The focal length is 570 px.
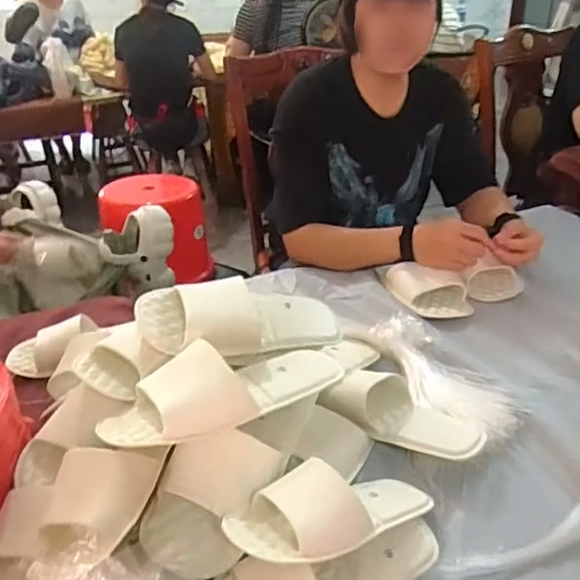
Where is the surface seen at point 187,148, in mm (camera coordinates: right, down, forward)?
(-423, -584, 2346)

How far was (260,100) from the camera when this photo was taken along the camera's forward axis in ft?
4.792

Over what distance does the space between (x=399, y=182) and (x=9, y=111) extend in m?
1.747

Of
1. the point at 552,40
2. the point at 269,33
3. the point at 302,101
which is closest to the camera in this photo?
the point at 302,101

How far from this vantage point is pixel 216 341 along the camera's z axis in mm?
630

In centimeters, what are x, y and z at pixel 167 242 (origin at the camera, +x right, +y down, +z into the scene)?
(-25.2, -9.8, 116.6)

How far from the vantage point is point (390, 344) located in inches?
31.50

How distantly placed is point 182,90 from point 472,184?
1.359m

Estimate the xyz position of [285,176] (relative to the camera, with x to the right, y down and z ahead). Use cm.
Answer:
(-0.8, -22.0, 110.2)

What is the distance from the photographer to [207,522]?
56.9cm

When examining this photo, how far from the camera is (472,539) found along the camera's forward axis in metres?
0.568

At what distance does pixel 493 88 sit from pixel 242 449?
1.332m

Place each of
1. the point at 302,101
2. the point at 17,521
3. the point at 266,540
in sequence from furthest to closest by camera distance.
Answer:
the point at 302,101, the point at 17,521, the point at 266,540

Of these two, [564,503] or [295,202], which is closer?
[564,503]

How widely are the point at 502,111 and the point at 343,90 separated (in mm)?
716

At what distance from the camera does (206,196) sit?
2.466 m

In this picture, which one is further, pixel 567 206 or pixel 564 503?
pixel 567 206

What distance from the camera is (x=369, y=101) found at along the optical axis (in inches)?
42.26

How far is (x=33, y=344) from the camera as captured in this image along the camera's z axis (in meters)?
0.824

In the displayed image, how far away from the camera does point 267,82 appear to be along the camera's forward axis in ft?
4.754

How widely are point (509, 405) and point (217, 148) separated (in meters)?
2.204

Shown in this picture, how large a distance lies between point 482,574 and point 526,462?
15.2cm
